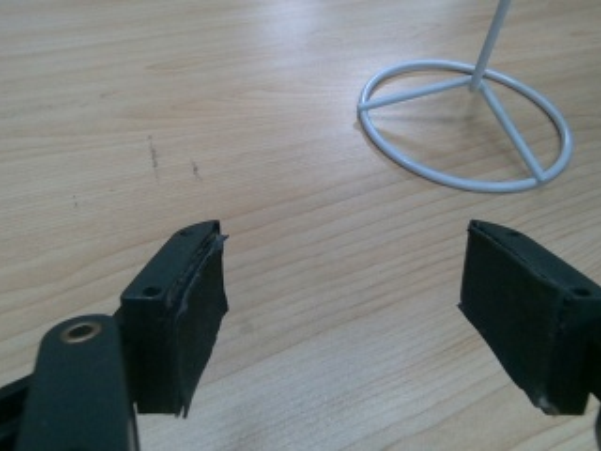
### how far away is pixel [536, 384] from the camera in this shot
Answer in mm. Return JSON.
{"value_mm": 75}

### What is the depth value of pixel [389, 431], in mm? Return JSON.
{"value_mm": 147}

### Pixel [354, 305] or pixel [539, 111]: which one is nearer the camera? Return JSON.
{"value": "pixel [354, 305]"}

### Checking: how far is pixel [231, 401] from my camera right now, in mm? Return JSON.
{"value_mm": 151}

